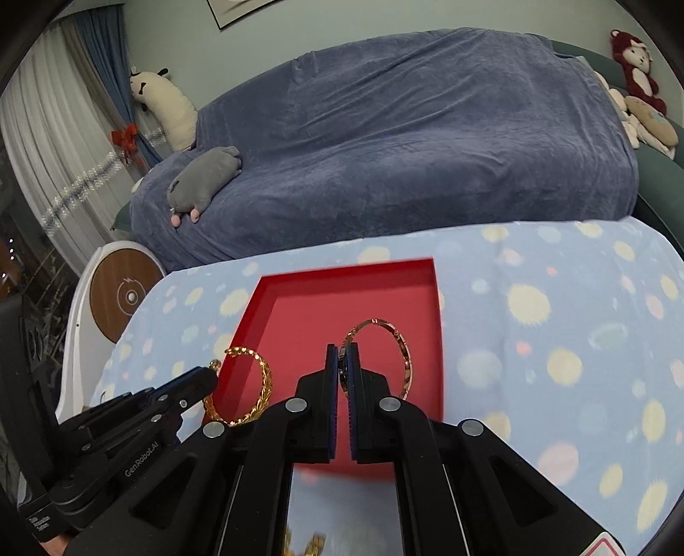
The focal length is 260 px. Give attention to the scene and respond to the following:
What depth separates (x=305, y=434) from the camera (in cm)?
7.0

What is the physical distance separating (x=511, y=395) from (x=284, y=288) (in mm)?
324

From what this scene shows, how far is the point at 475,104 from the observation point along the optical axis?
0.775m

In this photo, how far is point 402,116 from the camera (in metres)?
0.892

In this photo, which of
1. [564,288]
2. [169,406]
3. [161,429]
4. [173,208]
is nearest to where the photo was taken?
[161,429]

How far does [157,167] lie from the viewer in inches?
43.63

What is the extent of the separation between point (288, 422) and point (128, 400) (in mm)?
153

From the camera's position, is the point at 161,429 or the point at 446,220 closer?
the point at 161,429

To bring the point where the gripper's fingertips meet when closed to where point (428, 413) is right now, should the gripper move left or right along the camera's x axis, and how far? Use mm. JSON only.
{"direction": "right", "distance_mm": 80}

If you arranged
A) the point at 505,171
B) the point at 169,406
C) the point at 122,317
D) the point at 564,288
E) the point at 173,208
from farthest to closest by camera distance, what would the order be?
the point at 173,208 > the point at 122,317 > the point at 505,171 > the point at 564,288 > the point at 169,406

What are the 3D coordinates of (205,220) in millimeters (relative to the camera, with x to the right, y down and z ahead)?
(-572, -281, 972)

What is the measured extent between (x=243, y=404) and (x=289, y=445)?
10.54 inches

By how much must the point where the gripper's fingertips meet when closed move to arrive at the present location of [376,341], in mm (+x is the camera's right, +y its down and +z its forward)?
(37, 25, 172)

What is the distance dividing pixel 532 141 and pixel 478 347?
0.838m

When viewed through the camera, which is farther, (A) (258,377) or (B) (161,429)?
(A) (258,377)

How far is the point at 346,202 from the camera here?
0.805 m

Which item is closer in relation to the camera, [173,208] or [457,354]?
[457,354]

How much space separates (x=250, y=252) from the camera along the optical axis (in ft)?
3.203

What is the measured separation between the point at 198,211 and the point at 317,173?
54.5 centimetres

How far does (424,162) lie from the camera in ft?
2.358

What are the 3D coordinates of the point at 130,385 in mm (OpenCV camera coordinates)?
(-415, 190, 366)

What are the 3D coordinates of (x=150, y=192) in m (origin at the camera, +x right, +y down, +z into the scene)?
(-0.936, -0.466, 0.974)

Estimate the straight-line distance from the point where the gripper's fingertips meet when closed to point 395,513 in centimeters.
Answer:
17.1

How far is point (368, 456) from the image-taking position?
0.216 ft

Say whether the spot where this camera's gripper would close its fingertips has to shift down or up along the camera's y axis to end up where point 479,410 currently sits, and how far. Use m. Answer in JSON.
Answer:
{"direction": "down", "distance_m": 0.081}

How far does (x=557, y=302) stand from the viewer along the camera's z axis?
0.250 m

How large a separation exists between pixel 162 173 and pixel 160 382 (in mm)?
1216
